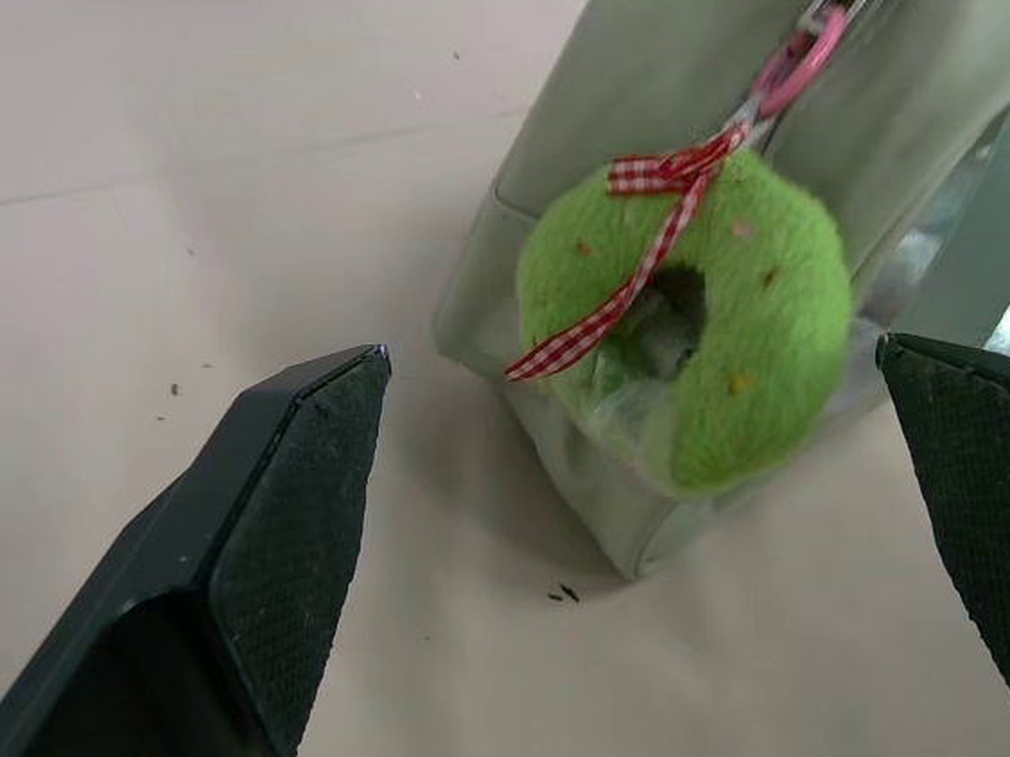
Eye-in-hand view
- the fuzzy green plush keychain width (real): 62 millimeters
